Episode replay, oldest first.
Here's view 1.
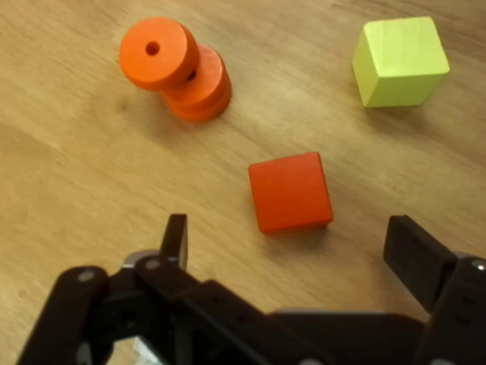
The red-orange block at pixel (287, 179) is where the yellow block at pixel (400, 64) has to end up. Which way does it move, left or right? left
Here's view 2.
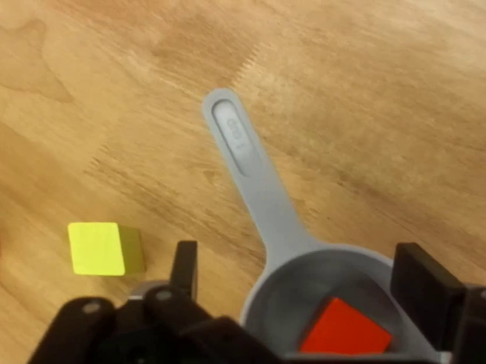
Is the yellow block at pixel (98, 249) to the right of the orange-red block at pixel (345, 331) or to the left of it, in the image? left
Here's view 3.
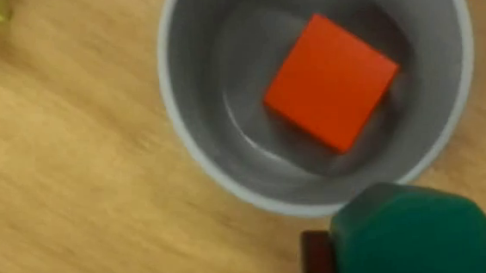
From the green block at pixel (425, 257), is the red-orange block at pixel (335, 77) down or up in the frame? up
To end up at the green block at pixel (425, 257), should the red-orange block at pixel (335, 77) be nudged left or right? right
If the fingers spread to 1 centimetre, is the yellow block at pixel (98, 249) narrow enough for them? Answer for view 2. no
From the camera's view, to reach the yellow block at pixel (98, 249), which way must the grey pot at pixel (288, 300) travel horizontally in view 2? left
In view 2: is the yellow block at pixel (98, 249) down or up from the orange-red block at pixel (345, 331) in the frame up
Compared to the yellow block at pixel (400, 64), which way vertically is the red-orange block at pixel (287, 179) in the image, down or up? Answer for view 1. down
